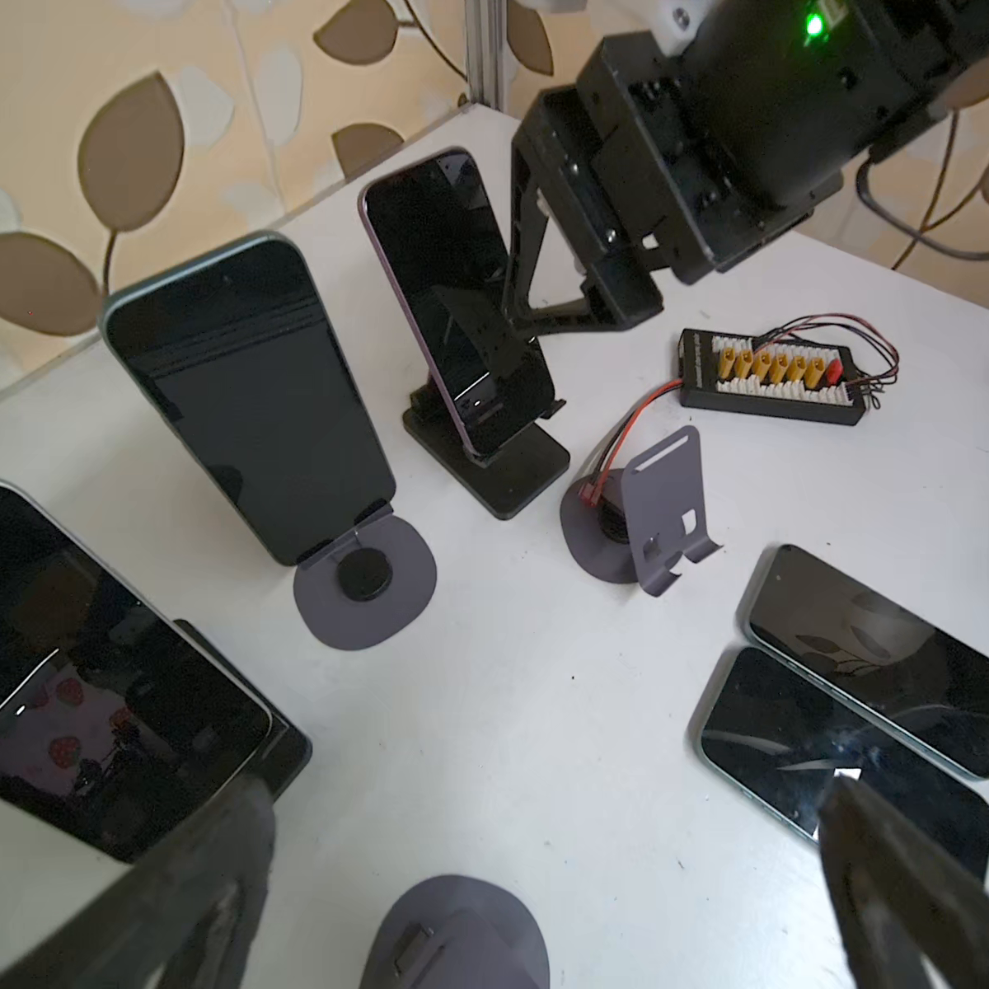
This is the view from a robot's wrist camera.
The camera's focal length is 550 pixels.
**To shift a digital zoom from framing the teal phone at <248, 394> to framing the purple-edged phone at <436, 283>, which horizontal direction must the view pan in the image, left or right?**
Right.

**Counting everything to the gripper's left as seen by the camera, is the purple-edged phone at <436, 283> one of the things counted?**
Yes.

